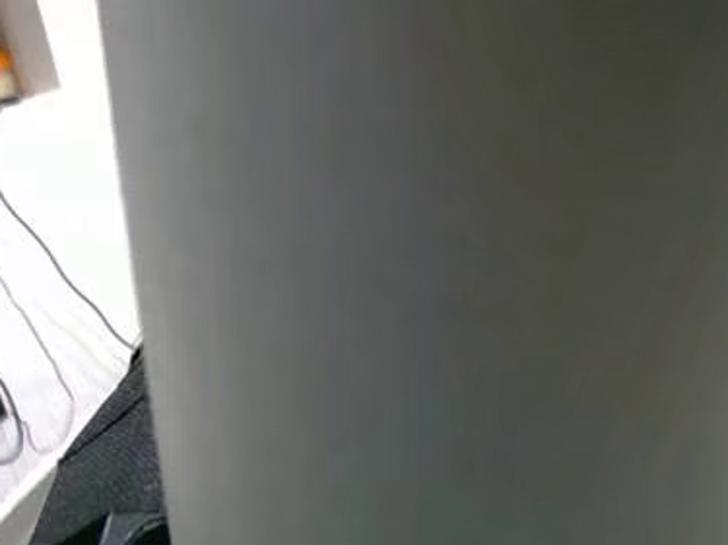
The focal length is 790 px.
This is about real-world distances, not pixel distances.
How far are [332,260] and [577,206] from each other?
15 millimetres

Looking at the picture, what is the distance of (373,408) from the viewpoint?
52 millimetres

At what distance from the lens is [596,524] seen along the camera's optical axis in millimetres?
56

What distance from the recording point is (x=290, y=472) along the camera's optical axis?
0.184ft

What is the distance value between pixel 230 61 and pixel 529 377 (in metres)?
0.027

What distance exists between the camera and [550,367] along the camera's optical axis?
0.164 feet

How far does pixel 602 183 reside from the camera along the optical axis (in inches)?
1.80

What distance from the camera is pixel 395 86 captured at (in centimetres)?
4.4

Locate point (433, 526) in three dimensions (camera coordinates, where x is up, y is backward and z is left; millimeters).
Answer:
(-17, -56, -5)

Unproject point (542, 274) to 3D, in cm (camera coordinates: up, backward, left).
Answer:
(0.0, -4.8, -1.0)

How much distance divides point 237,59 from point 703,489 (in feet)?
0.136

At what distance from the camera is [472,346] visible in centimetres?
4.9

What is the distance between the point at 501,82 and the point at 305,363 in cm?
2.1

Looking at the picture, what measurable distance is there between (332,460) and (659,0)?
0.035 metres

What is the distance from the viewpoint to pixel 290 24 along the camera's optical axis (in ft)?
0.143

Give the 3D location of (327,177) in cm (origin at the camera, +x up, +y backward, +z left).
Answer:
(0.6, -4.6, 0.2)

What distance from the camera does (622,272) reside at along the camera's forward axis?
48 millimetres
